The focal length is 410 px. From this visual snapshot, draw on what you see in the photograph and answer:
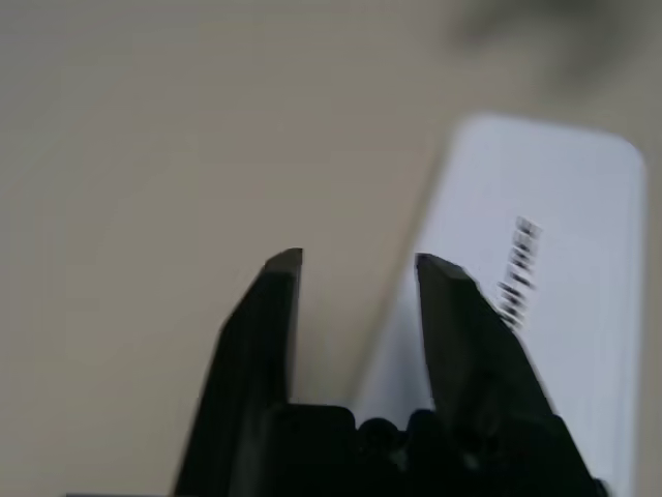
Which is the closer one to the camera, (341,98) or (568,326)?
(568,326)

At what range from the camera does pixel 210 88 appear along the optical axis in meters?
0.28

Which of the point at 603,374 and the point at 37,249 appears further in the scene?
the point at 37,249

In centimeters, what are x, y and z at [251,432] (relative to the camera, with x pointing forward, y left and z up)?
(6.3, 1.2, -2.9)

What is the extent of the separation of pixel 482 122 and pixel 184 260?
0.573ft

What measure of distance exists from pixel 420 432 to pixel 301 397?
0.10m

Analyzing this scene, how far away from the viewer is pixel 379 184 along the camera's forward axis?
21.4cm

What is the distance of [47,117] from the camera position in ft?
0.95

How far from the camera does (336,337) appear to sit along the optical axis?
0.571 feet

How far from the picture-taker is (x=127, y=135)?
0.874ft

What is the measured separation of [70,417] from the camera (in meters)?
0.17

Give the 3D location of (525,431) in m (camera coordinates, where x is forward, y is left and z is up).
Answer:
(0.064, -0.031, -0.029)

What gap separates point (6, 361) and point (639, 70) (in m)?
0.36

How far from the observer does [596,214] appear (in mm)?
186

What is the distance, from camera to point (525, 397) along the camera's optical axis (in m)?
0.07

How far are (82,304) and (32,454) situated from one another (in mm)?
66
